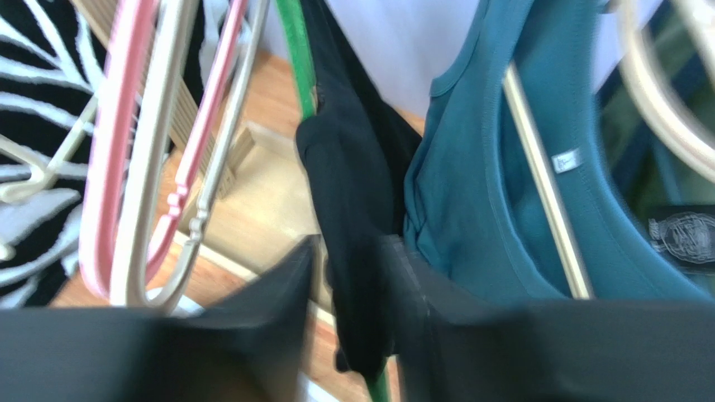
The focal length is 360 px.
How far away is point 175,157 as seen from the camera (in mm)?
645

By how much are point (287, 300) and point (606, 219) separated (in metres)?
0.197

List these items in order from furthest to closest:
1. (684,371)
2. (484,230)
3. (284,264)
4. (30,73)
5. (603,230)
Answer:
(30,73)
(484,230)
(603,230)
(284,264)
(684,371)

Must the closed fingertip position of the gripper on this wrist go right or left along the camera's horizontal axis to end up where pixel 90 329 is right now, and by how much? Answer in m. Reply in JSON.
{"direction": "left", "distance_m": 0.024}

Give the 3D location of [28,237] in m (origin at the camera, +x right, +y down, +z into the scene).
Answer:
(-0.462, 0.053, 0.507)

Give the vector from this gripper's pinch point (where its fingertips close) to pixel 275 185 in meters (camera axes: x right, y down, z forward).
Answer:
(-0.134, -0.042, 0.481)

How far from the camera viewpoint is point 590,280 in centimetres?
20.5

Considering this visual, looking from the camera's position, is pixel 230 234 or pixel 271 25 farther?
pixel 271 25

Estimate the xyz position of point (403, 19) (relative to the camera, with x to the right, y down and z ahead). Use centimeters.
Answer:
(7.6, -27.2, 54.0)

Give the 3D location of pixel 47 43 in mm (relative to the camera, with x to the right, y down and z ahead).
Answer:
(-401, -205, 468)

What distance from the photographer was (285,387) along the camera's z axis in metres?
0.076

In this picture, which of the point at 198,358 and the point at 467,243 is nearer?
the point at 198,358

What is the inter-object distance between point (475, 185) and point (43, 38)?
56.7 cm

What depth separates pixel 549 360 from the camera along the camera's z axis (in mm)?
31

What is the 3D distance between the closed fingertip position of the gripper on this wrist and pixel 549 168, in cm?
15.3

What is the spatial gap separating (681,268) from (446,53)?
1.479 feet

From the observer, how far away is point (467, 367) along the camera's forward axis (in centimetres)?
4.8

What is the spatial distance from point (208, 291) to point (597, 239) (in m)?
0.528

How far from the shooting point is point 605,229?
20.0cm

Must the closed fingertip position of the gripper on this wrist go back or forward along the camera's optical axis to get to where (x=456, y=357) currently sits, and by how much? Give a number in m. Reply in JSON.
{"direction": "back", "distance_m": 0.099}

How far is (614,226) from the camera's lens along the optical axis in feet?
0.643

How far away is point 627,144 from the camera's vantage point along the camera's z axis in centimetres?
25.1

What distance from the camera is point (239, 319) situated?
0.066 meters

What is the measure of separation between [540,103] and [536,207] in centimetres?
7.0

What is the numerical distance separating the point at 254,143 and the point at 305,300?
0.595m

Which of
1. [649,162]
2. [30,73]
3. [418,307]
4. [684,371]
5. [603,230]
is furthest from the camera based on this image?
[30,73]

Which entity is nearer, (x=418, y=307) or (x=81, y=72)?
(x=418, y=307)
